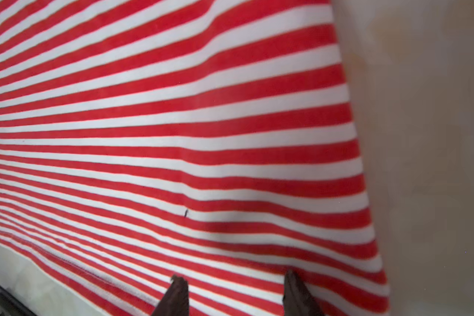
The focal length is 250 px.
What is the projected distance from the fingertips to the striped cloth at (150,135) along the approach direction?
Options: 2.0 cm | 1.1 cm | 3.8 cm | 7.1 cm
3.8 cm
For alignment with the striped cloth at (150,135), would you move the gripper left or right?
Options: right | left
left
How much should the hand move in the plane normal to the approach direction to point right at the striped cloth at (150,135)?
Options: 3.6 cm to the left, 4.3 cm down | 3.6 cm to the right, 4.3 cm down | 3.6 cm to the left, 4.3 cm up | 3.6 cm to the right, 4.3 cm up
3.6 cm to the left, 4.3 cm up
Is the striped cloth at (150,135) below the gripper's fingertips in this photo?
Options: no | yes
no
